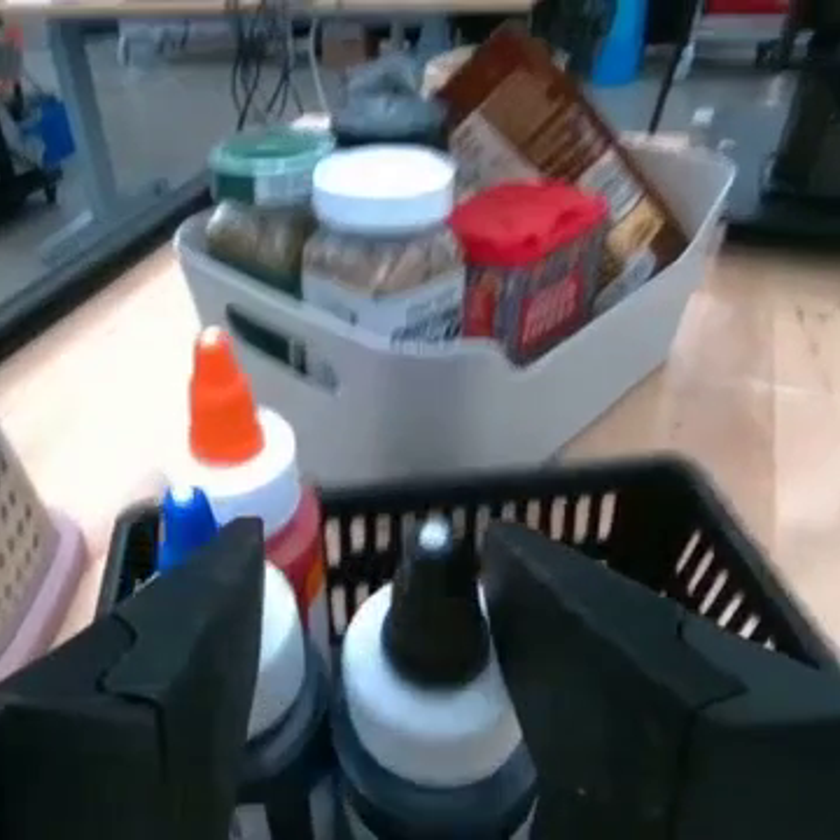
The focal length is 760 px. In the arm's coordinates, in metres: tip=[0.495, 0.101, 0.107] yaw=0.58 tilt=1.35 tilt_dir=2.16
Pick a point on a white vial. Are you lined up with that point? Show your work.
White vial: pixel (428, 677)
Going straight down, the gripper lands at: (379, 610)
Offset right in the image ~ 0.006 m
Offset up in the image ~ -0.007 m
Image right, in the arm's axes = (cos(yaw), sin(yaw)) = (cos(0.58), sin(0.58)) = (0.836, 0.548)
Image up, in the arm's axes = (-sin(yaw), cos(yaw)) = (-0.548, 0.836)
Move = offset right * image right + offset up * image up = 0.006 * (0.836, 0.548) + (-0.007) * (-0.548, 0.836) = (0.009, -0.003) m
Target = tip + move = (0.495, 0.101) + (0.009, -0.003) = (0.504, 0.098) m
Length of the move = sqrt(0.009**2 + (-0.003)**2) = 0.009 m
Lined up (within 0.02 m)? 0.009 < 0.02, so yes
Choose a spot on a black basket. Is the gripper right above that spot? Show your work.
Black basket: pixel (677, 542)
Going straight down, the gripper lands at: (379, 610)
Offset right in the image ~ 0.083 m
Offset up in the image ~ 0.068 m
Image right, in the arm's axes = (cos(yaw), sin(yaw)) = (cos(0.58), sin(0.58)) = (0.836, 0.548)
Image up, in the arm's axes = (-sin(yaw), cos(yaw)) = (-0.548, 0.836)
Move = offset right * image right + offset up * image up = 0.083 * (0.836, 0.548) + 0.068 * (-0.548, 0.836) = (0.032, 0.102) m
Target = tip + move = (0.495, 0.101) + (0.032, 0.102) = (0.527, 0.203) m
Length of the move = sqrt(0.032**2 + 0.102**2) = 0.107 m
Lined up (within 0.02 m)? 0.107 >= 0.02, so no
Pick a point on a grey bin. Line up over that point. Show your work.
Grey bin: pixel (400, 372)
Going straight down, the gripper lands at: (379, 610)
Offset right in the image ~ 0.013 m
Offset up in the image ~ 0.110 m
Image right, in the arm's axes = (cos(yaw), sin(yaw)) = (cos(0.58), sin(0.58)) = (0.836, 0.548)
Image up, in the arm's axes = (-sin(yaw), cos(yaw)) = (-0.548, 0.836)
Move = offset right * image right + offset up * image up = 0.013 * (0.836, 0.548) + 0.110 * (-0.548, 0.836) = (-0.049, 0.099) m
Target = tip + move = (0.495, 0.101) + (-0.049, 0.099) = (0.446, 0.200) m
Length of the move = sqrt((-0.049)**2 + 0.099**2) = 0.110 m
Already lined up (within 0.02 m)? 0.110 >= 0.02, so no
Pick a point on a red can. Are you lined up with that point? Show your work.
Red can: pixel (526, 257)
Going straight down, the gripper lands at: (379, 610)
Offset right in the image ~ 0.060 m
Offset up in the image ~ 0.159 m
Image right, in the arm's axes = (cos(yaw), sin(yaw)) = (cos(0.58), sin(0.58)) = (0.836, 0.548)
Image up, in the arm's axes = (-sin(yaw), cos(yaw)) = (-0.548, 0.836)
Move = offset right * image right + offset up * image up = 0.060 * (0.836, 0.548) + 0.159 * (-0.548, 0.836) = (-0.037, 0.166) m
Target = tip + move = (0.495, 0.101) + (-0.037, 0.166) = (0.458, 0.267) m
Length of the move = sqrt((-0.037)**2 + 0.166**2) = 0.170 m
Lined up (within 0.02 m)? 0.170 >= 0.02, so no
